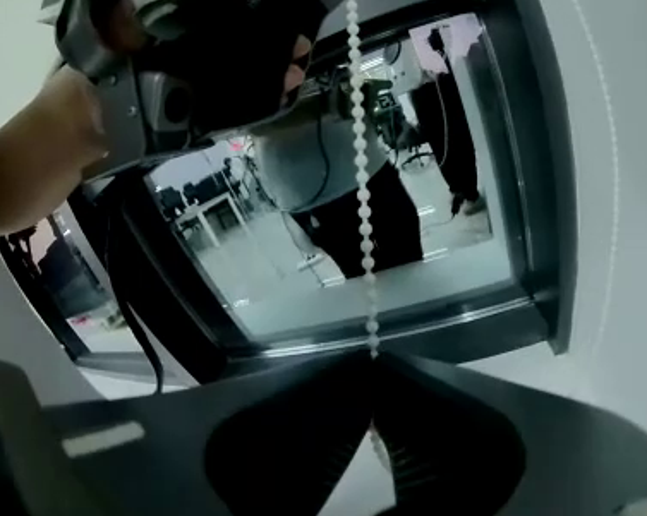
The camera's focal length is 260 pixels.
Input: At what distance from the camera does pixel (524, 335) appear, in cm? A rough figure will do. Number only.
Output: 44
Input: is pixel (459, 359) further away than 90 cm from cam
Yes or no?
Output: no
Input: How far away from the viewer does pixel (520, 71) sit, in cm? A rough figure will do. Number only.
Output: 22
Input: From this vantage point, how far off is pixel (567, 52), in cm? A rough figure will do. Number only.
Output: 14
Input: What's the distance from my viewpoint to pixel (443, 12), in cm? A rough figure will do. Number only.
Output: 22
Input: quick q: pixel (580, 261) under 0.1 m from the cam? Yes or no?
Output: no
